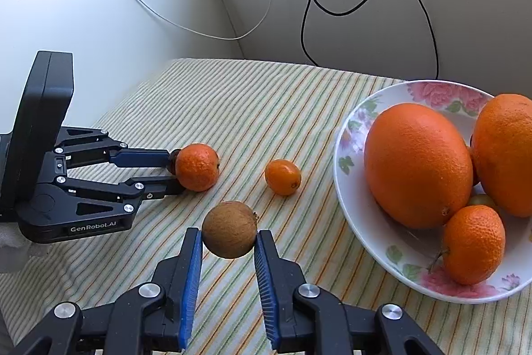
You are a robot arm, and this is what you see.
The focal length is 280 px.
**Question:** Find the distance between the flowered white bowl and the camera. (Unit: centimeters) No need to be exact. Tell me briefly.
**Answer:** 12 cm from the camera.

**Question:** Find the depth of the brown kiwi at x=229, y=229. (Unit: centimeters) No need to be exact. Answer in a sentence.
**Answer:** I'd say 11 cm.

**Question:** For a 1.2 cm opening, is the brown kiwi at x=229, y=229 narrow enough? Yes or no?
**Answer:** no

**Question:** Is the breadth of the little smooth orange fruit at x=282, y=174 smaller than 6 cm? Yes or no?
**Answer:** yes

